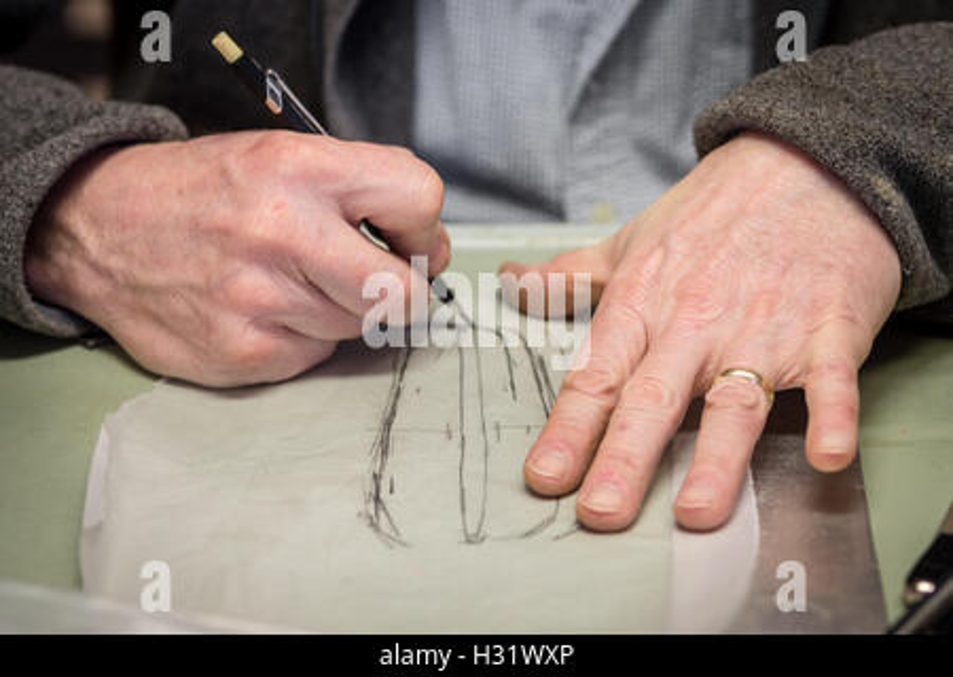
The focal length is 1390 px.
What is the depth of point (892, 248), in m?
0.500
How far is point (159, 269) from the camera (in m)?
0.509
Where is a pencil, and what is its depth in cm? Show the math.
Location: (293, 117)
Opposite edges: (221, 32), (450, 301)
Span in the image = sqrt((450 - 221)^2 + (301 - 32)^2) = 353 px
Actual span: about 12.8 cm
Depth = focal length * actual span / span in the image = 1390 * 12.8 / 353 = 50.4 cm
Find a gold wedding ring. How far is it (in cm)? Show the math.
Location: (750, 379)
Opposite edges: (723, 371), (774, 390)
Span in the image = sqrt((774 - 723)^2 + (390 - 371)^2) = 54 px
Actual span: about 1.8 cm
Depth = focal length * actual span / span in the image = 1390 * 1.8 / 54 = 46.3 cm
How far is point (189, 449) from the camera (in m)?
0.474
